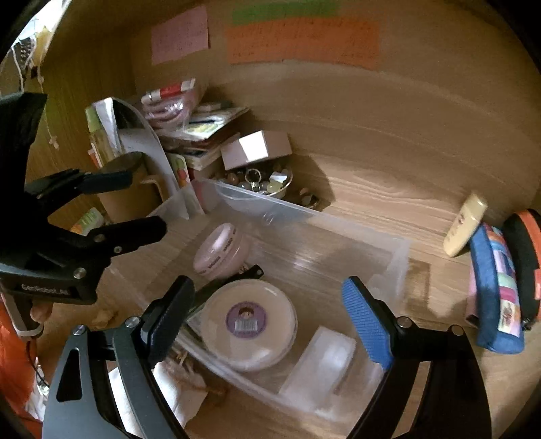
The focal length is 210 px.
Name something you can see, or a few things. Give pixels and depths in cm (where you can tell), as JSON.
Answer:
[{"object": "small white box", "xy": [257, 149], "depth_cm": 24.1}, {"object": "cream tube", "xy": [465, 226]}, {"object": "wooden desk", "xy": [389, 189], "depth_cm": 26.3}, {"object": "blue patterned pouch", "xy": [497, 287]}, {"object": "purple label", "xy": [247, 324], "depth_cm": 13.1}, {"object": "translucent lidded container", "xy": [321, 361], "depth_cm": 10.7}]

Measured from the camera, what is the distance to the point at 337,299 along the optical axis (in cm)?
20.5

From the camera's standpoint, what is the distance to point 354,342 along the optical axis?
11.7 centimetres

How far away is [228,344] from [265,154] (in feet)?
0.66

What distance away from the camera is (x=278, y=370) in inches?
6.16

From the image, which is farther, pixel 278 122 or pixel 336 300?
pixel 278 122

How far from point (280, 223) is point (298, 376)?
16.8 centimetres

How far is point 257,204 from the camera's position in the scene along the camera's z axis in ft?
0.77

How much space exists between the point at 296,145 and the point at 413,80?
0.640 feet

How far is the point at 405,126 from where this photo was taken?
197 mm

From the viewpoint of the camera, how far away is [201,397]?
0.14m

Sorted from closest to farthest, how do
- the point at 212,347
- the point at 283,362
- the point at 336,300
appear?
the point at 212,347 < the point at 283,362 < the point at 336,300

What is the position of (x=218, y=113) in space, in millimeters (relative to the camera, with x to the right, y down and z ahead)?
(-65, -147, 245)

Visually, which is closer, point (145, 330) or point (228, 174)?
point (145, 330)

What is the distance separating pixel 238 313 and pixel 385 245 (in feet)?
0.46

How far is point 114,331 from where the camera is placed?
61mm

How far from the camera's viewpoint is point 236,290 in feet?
0.49

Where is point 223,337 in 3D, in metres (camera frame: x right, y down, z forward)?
(-0.029, 0.077, 0.125)
